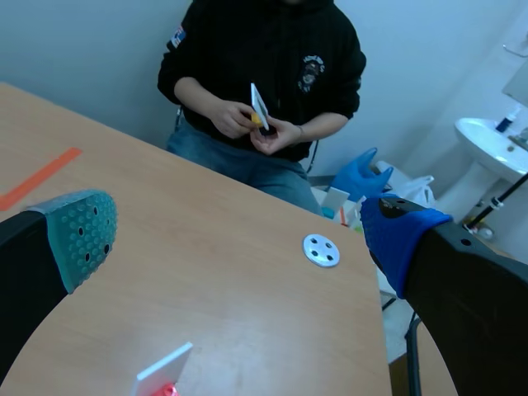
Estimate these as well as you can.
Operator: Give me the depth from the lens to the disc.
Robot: Approximately 59.6 cm
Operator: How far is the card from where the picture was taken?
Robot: Approximately 29.7 cm
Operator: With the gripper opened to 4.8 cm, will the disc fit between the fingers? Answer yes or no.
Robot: No
